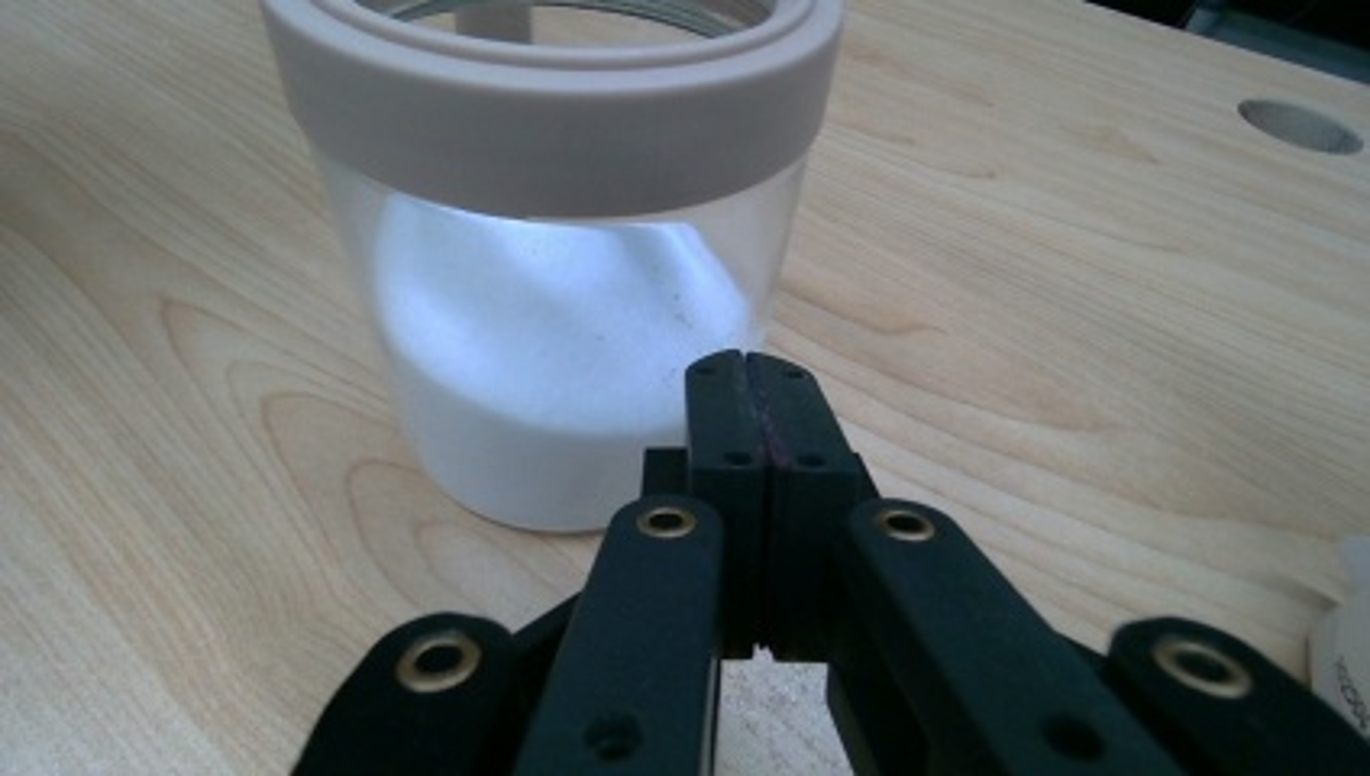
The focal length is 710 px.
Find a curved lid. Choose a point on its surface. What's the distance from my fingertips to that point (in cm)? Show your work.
Where the fingertips would meet: pixel (739, 429), depth ≈ 11.2 cm
Curved lid: pixel (502, 127), depth ≈ 7.5 cm
Ahead = object depth - fingertip depth = 7.5 - 11.2 = -3.7 cm
Right of the fingertips ≈ -2.8 cm
Down from the fingertips ≈ -3.4 cm
Total distance = √(ahead² + right² + down²) = √((-3.7)² + (-2.8)² + (-3.4)²) = 5.8 cm
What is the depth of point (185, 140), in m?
0.22
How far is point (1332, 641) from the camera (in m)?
0.13
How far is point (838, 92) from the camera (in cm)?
28.9
